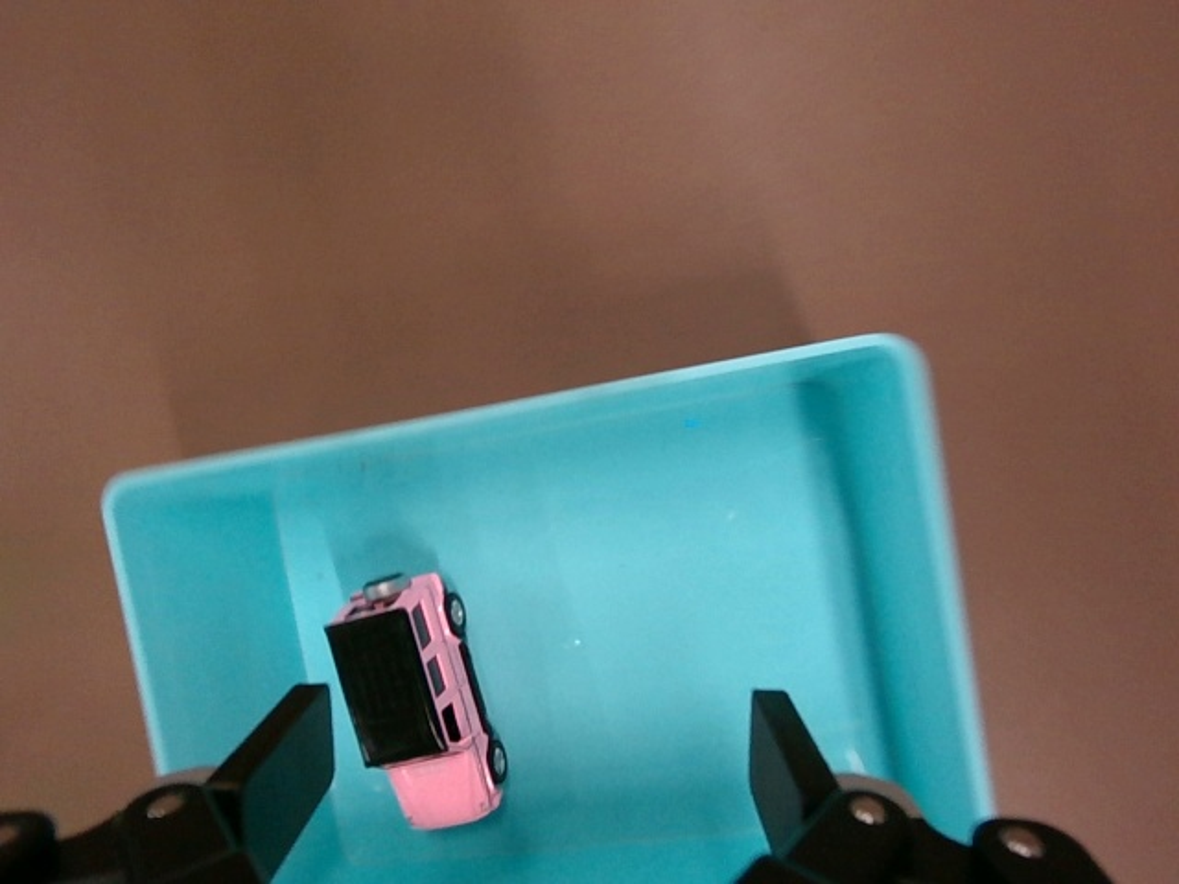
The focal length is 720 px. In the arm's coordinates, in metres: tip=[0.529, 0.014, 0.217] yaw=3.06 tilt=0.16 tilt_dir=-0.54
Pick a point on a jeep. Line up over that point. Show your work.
Jeep: at (424, 700)
Going straight down, the gripper lands at: (618, 555)
Error right in the picture ~ -0.080 m
Error up in the picture ~ -0.055 m
Picture right, in the arm's axes = (cos(yaw), sin(yaw)) = (cos(3.06), sin(3.06)) = (-0.997, 0.082)
Picture up, in the arm's axes = (-sin(yaw), cos(yaw)) = (-0.082, -0.997)
Move = error right * picture right + error up * picture up = -0.080 * (-0.997, 0.082) + (-0.055) * (-0.082, -0.997) = (0.084, 0.048) m
New position = tip + move = (0.529, 0.014) + (0.084, 0.048) = (0.613, 0.062) m
Length of the move = sqrt(0.084**2 + 0.048**2) = 0.097 m
Lined up to begin with (within 0.02 m)? 0.097 >= 0.02, so no
